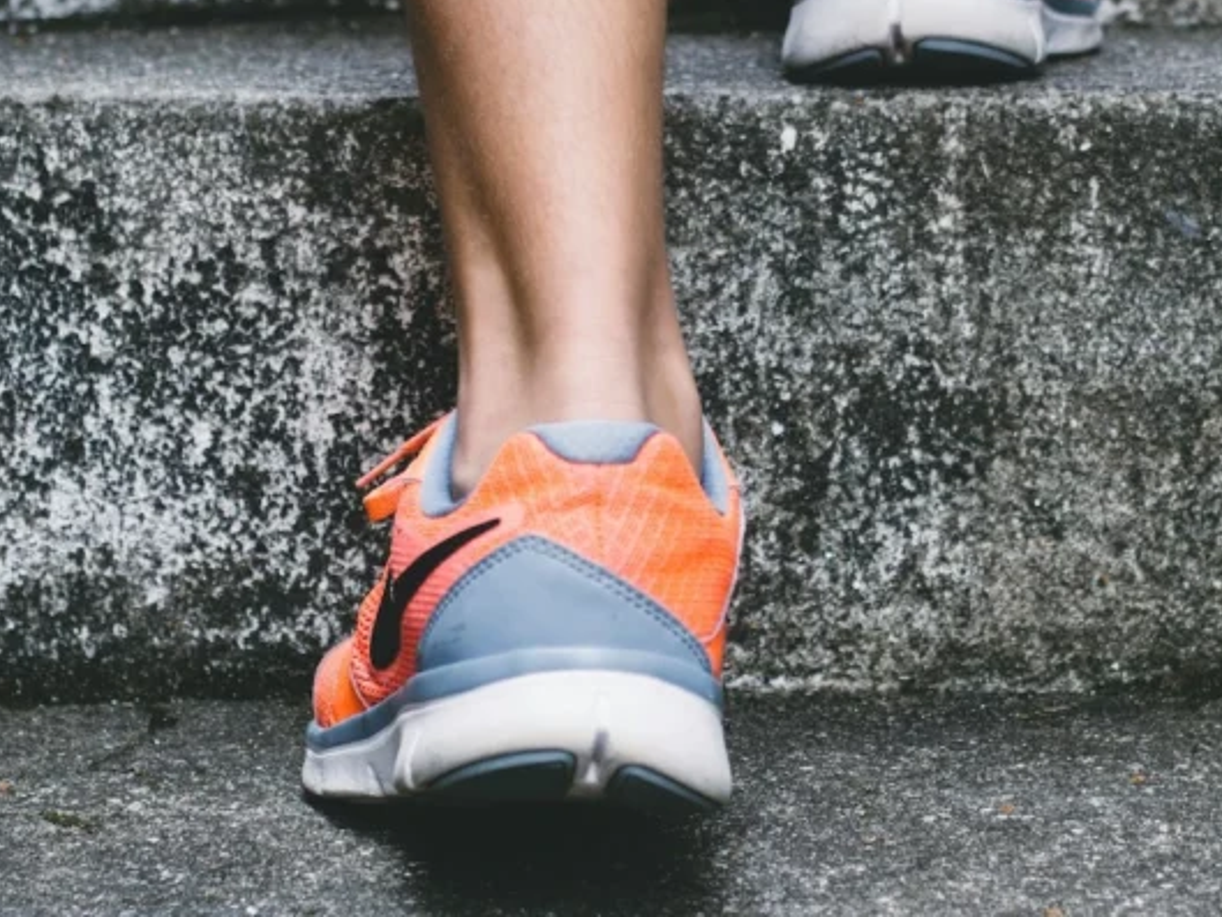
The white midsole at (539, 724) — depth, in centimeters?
Approximately 70.2 cm.

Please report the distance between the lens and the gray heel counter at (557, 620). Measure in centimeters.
Approximately 71.9 cm.

